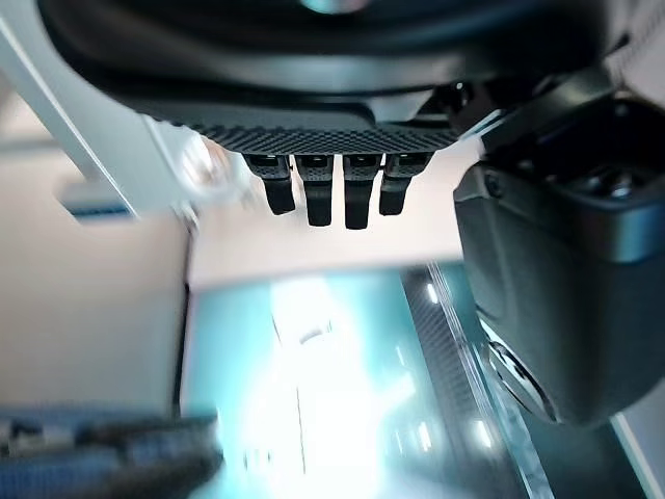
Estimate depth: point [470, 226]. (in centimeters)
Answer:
7.1 centimeters.
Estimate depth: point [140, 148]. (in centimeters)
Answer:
37.3 centimeters.
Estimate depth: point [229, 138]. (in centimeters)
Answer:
7.1 centimeters.
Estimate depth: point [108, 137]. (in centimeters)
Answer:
35.2 centimeters.
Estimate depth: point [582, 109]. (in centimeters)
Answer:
4.9 centimeters.
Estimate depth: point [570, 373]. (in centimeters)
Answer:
6.2 centimeters.
